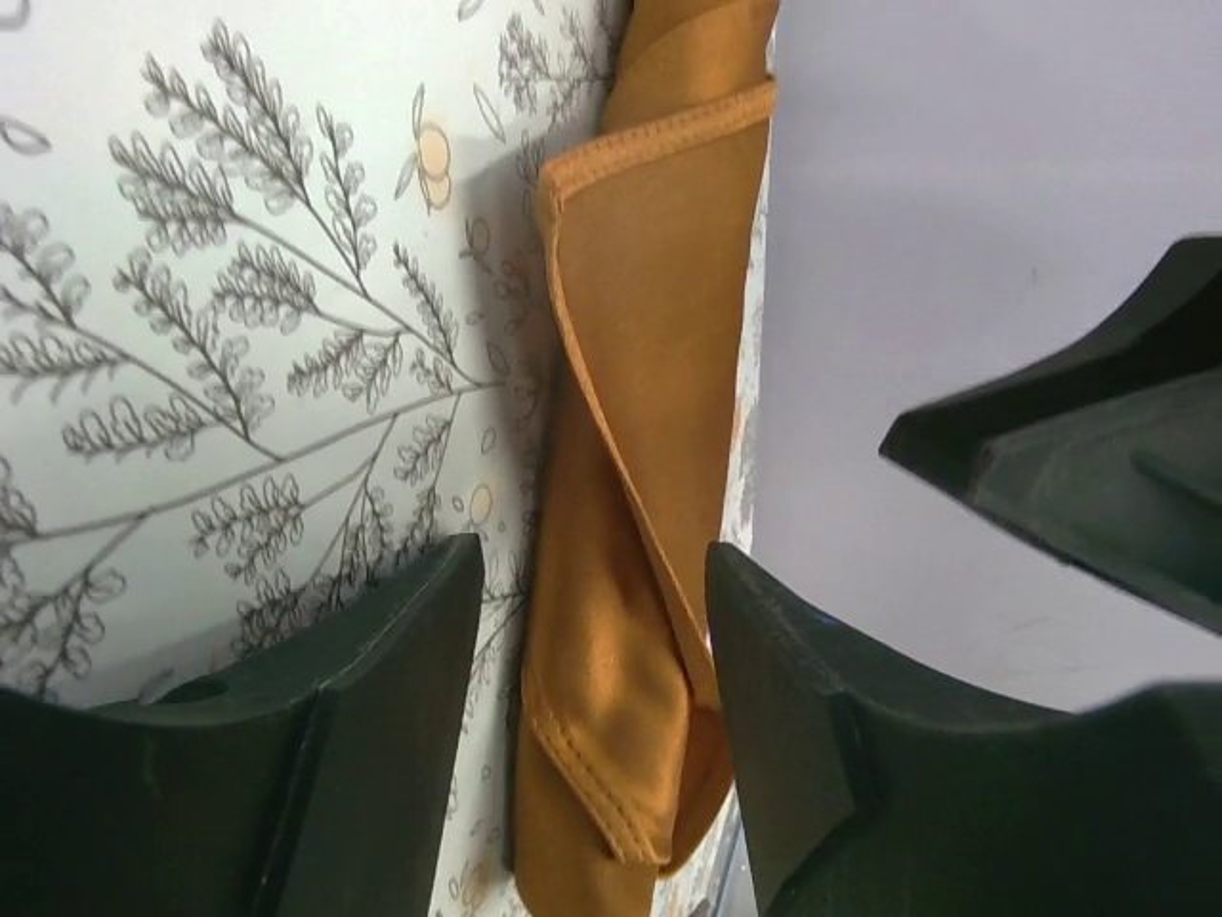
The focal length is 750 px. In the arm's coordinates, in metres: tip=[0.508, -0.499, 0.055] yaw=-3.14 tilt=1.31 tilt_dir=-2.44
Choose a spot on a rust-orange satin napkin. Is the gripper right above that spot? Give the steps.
Rust-orange satin napkin: at (646, 211)
Going straight down, the gripper lands at: (472, 542)
Gap right in the image: about 0.033 m
Gap up in the image: about 0.069 m
Image right, in the arm's axes = (cos(yaw), sin(yaw)) = (cos(-3.14), sin(-3.14)) = (-1.000, -0.002)
Image up, in the arm's axes = (-sin(yaw), cos(yaw)) = (0.002, -1.000)
Move = gap right * image right + gap up * image up = 0.033 * (-1.000, -0.002) + 0.069 * (0.002, -1.000) = (-0.033, -0.069) m
Target = tip + move = (0.508, -0.499) + (-0.033, -0.069) = (0.475, -0.568) m
Distance to move = sqrt((-0.033)^2 + (-0.069)^2) = 0.076 m
Lined up (within 0.02 m)? 0.076 >= 0.02, so no
